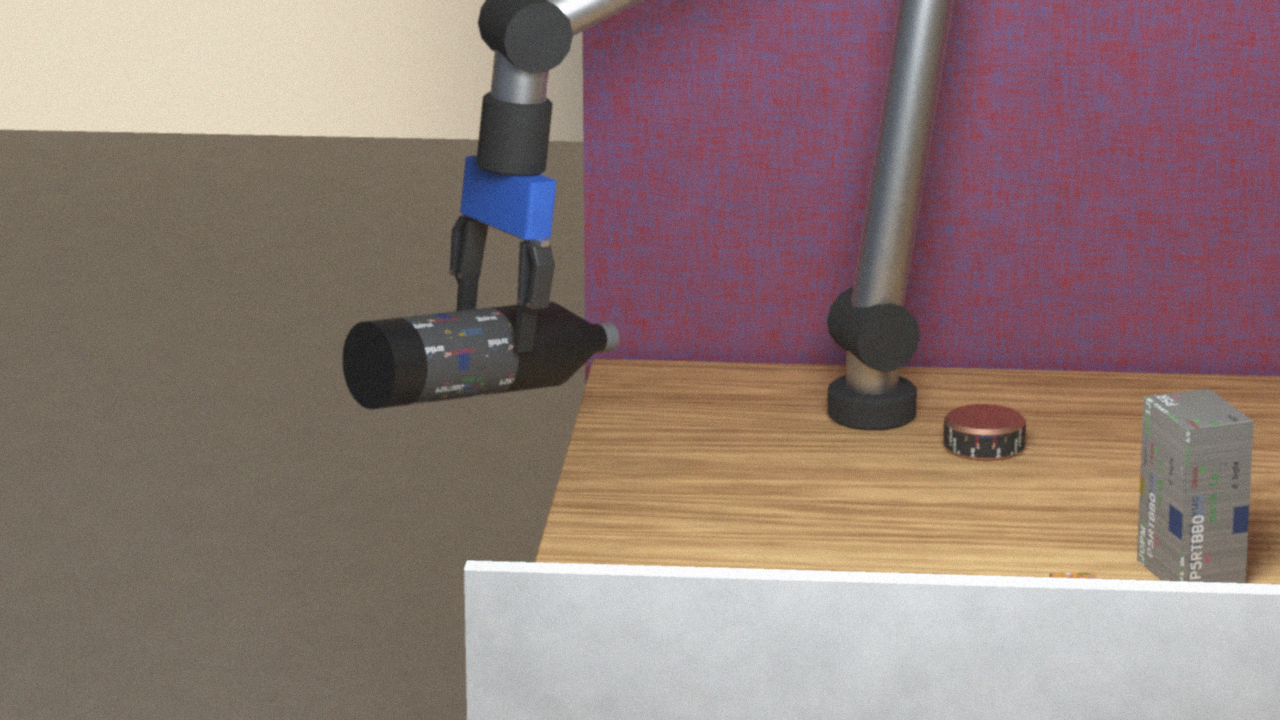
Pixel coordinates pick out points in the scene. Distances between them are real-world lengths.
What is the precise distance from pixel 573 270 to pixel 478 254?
361.8 centimetres

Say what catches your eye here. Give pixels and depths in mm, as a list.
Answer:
- can (984, 432): 4060 mm
- box (1194, 488): 3699 mm

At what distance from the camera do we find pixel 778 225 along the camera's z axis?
14.187 ft

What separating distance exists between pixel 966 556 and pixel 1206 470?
26.5cm

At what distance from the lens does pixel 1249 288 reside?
14.115 ft

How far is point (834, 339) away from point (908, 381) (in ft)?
0.300

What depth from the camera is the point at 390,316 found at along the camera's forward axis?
7.376m

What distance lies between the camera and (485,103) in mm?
3922

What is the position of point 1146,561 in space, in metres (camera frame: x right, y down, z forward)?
(0.487, 0.194, 3.794)

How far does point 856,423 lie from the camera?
415.6 cm

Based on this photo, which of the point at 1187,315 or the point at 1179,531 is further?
the point at 1187,315

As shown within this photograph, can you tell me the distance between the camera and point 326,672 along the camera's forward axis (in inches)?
229.45

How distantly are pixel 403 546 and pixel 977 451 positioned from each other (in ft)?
7.719

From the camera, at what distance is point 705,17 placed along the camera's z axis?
13.955 ft

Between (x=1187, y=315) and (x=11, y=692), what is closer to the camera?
(x=1187, y=315)

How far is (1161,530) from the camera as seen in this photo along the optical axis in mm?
3754

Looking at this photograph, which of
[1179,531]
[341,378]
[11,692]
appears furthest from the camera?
[341,378]

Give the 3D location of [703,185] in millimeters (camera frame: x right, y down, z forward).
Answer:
(69, -191, 4316)
